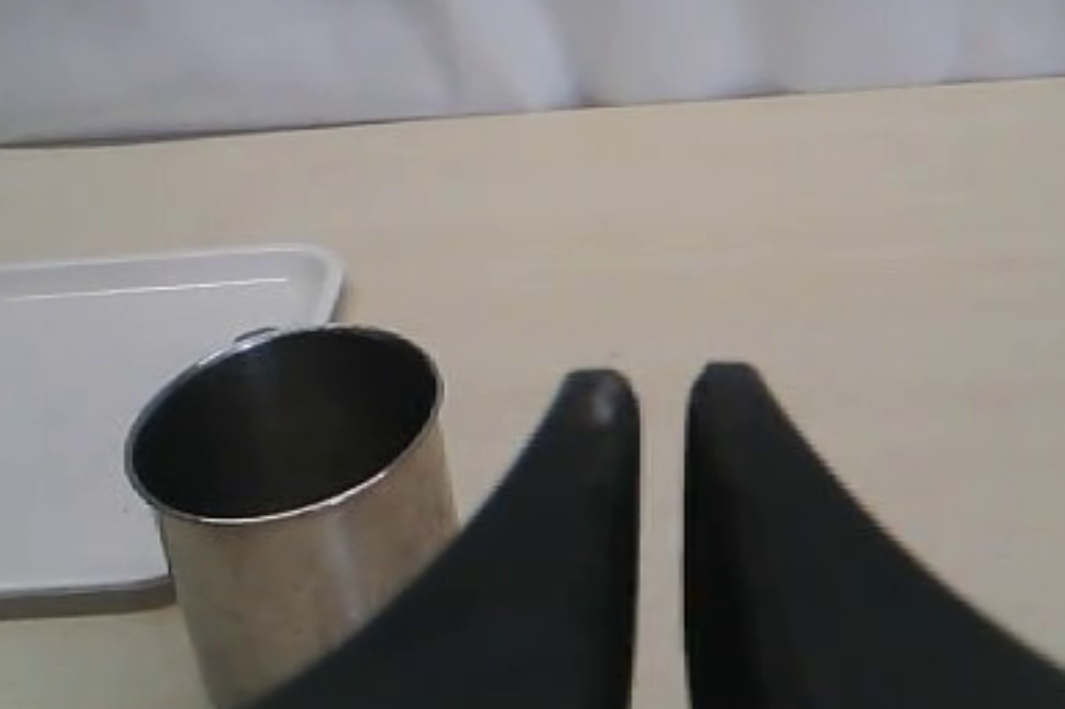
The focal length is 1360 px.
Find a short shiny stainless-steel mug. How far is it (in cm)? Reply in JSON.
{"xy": [291, 459], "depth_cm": 40.9}
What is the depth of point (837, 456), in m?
0.45
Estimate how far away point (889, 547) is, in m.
0.09
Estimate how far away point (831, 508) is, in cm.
9.0
